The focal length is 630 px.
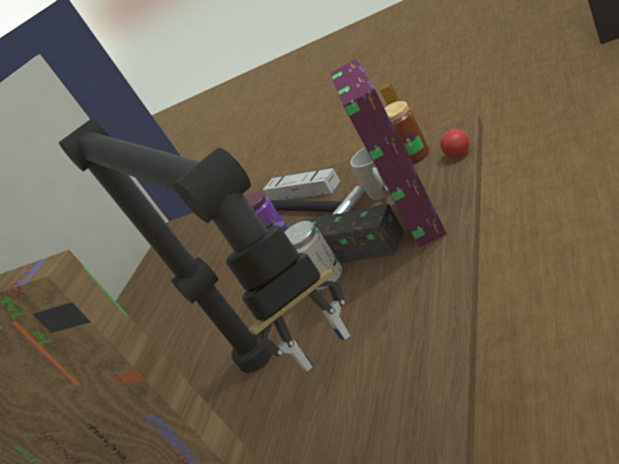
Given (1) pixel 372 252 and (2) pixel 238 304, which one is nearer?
(1) pixel 372 252

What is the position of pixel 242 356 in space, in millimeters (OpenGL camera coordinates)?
(-116, -217, -1098)

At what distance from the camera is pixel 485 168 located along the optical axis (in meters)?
2.814

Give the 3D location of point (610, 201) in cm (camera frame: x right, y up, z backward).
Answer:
(107.2, 11.0, -225.2)

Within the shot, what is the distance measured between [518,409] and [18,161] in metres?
1.460

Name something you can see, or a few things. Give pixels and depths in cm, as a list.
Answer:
- box (387,152): 105.1 cm
- jar (408,131): 135.7 cm

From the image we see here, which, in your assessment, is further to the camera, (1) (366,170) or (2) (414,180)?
(1) (366,170)

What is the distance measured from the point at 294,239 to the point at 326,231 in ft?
0.290

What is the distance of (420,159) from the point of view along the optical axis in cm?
139.5

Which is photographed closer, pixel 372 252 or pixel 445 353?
pixel 445 353

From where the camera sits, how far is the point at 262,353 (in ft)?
3.595

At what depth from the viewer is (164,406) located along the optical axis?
0.352 meters

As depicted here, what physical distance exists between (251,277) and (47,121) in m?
1.163

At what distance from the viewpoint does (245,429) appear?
1.005 meters

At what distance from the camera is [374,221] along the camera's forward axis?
1156 mm

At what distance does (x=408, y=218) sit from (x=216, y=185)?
0.566 metres

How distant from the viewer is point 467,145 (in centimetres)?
130.6

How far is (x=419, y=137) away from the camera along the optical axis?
4.514 ft
